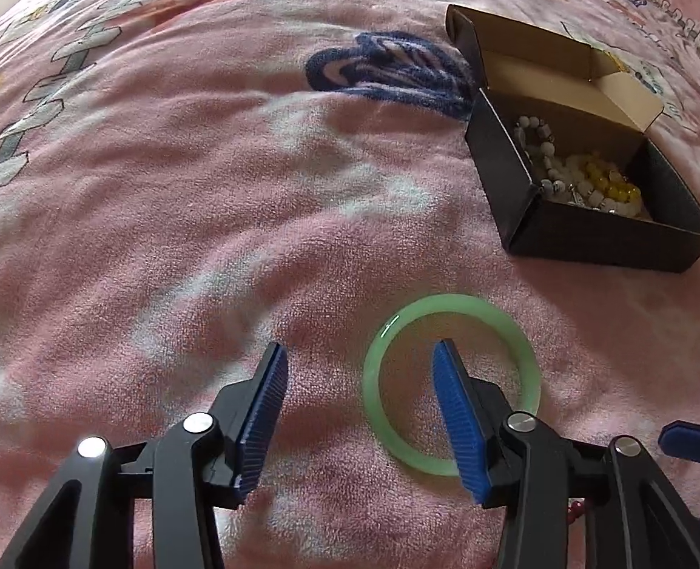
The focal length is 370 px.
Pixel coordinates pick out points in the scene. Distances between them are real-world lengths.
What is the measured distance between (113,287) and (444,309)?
146 mm

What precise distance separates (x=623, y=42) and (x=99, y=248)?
2.210 ft

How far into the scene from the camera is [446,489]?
0.395ft

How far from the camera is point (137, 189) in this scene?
170 mm

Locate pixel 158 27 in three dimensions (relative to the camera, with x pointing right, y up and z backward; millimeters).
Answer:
(-183, 237, -254)

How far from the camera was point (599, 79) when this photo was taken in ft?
0.81

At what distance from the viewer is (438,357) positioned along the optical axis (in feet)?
0.38

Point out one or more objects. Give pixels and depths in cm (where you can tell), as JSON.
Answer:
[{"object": "pink bed cover", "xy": [178, 211], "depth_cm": 16.5}, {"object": "green bangle", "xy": [529, 364]}]

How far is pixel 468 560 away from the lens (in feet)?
0.35

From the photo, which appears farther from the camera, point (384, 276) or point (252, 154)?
point (252, 154)

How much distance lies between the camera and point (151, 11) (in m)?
0.27

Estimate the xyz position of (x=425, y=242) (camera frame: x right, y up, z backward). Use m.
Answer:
(0.034, 0.019, -0.166)

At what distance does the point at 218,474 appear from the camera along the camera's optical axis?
0.07 m

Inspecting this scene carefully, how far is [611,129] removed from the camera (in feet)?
0.66

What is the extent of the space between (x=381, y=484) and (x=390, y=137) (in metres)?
0.18

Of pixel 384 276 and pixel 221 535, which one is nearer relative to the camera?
pixel 221 535

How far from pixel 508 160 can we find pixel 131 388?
19.2 centimetres

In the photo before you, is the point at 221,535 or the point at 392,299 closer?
the point at 221,535
